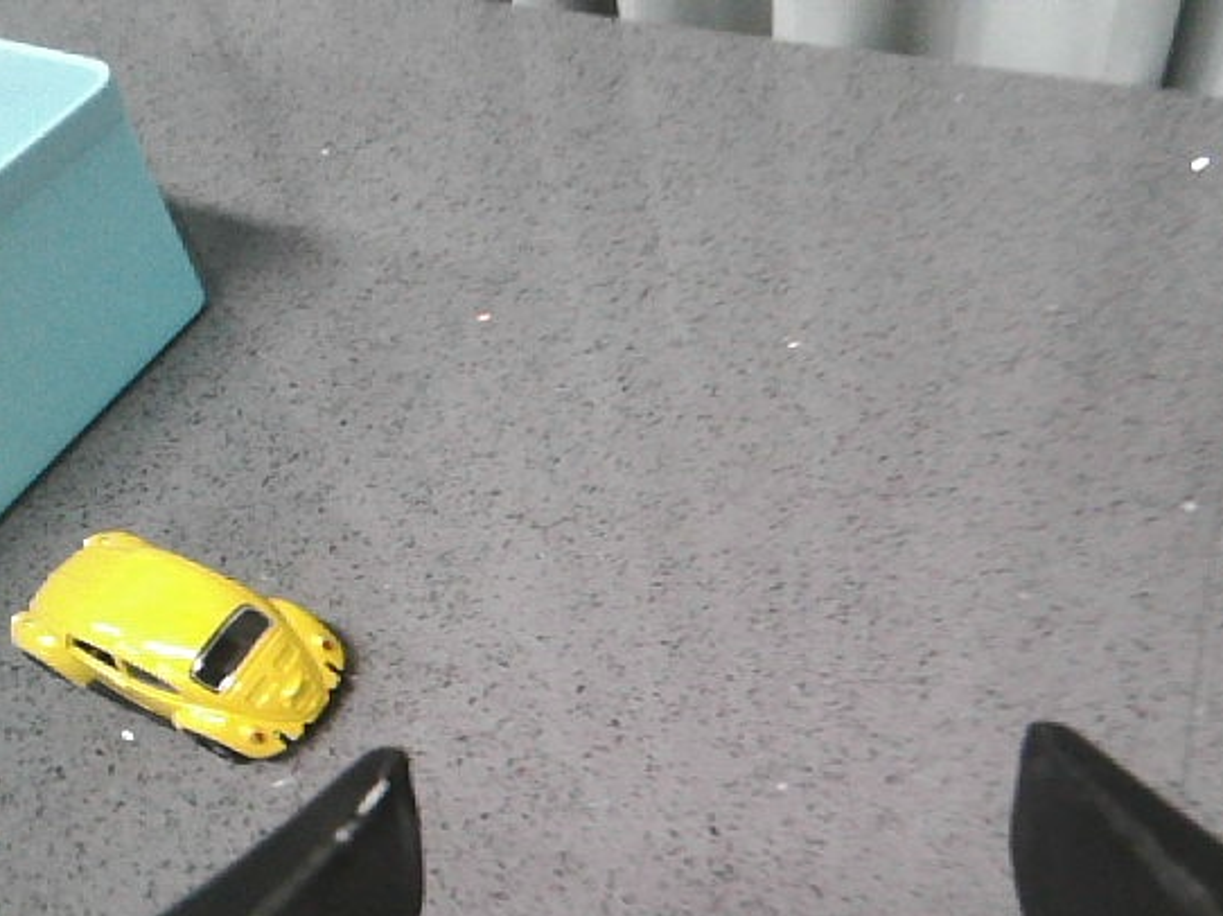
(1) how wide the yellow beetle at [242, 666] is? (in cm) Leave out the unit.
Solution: 4.6
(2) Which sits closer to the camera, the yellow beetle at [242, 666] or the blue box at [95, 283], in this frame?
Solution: yellow beetle
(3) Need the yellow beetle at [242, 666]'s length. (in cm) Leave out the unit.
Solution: 9.6
